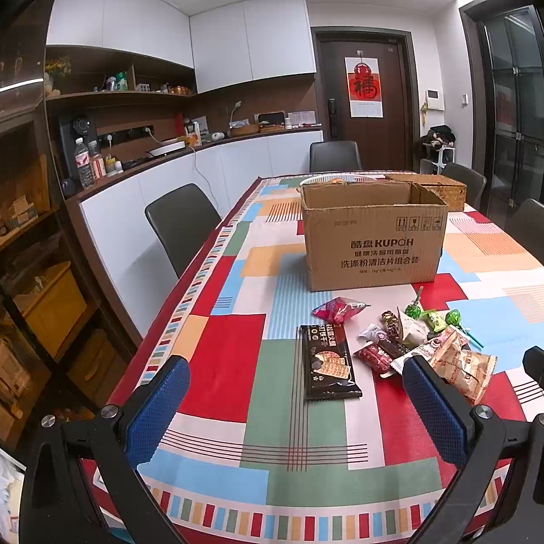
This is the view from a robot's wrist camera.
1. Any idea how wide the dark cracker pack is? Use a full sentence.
The physical width of the dark cracker pack comes out to 57 mm.
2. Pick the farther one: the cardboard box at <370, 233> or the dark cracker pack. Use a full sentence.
Of the cardboard box at <370, 233> and the dark cracker pack, the one with the larger depth is the cardboard box.
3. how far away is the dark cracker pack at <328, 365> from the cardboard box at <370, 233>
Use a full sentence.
The distance separating the cardboard box at <370, 233> and the dark cracker pack at <328, 365> is roughly 201 mm.
